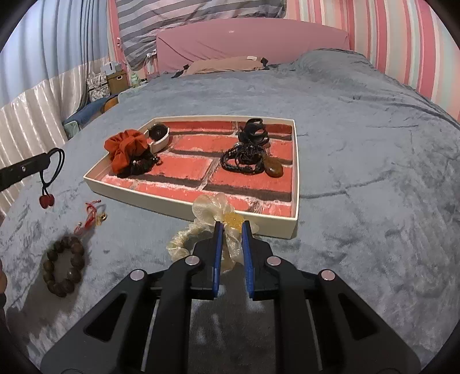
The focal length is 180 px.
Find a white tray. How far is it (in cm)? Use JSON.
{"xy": [276, 227], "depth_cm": 16.0}
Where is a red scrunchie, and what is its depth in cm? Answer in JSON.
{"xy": [126, 150], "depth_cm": 25.4}
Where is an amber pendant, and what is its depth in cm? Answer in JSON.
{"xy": [274, 168], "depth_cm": 24.1}
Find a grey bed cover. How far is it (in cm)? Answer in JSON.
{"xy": [359, 144], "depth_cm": 29.8}
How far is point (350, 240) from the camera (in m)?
0.157
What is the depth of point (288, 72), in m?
1.047
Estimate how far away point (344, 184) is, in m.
0.222
